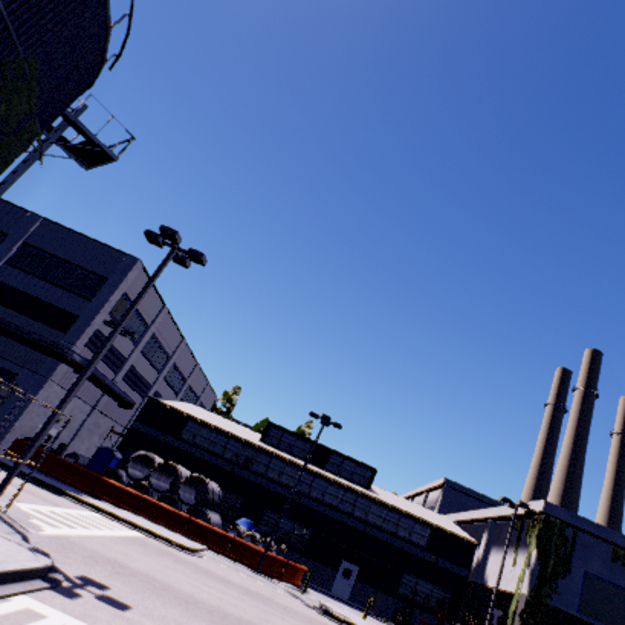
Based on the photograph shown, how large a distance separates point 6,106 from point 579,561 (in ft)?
122

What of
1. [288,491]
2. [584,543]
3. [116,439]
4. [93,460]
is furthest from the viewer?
[116,439]

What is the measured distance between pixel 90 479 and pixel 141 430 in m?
10.0

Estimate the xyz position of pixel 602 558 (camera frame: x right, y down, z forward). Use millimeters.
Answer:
(19383, 16354, 30215)

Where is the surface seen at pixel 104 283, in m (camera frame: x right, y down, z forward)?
(-14.52, -2.10, 37.48)

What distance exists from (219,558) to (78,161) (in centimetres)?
2228

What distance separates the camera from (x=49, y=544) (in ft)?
48.7

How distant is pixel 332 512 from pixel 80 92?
34.1 meters

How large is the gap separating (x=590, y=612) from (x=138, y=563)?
28.2 meters

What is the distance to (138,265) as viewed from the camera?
38.1 meters

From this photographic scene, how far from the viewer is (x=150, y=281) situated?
18729 millimetres

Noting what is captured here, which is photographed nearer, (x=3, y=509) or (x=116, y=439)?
(x=3, y=509)

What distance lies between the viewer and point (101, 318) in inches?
1446

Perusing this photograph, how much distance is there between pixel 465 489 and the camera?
59.3 m

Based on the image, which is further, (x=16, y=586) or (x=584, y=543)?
(x=584, y=543)

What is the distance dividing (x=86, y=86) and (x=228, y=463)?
31651mm

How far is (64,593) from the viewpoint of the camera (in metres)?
11.0

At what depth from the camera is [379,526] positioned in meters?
39.5

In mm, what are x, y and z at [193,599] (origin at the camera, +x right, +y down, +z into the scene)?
(-3511, 8842, 15723)

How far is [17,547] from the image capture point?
11.8 metres

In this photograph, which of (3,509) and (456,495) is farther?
(456,495)

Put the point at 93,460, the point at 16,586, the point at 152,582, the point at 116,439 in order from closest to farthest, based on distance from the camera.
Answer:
1. the point at 16,586
2. the point at 152,582
3. the point at 93,460
4. the point at 116,439

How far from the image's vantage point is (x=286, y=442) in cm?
4519
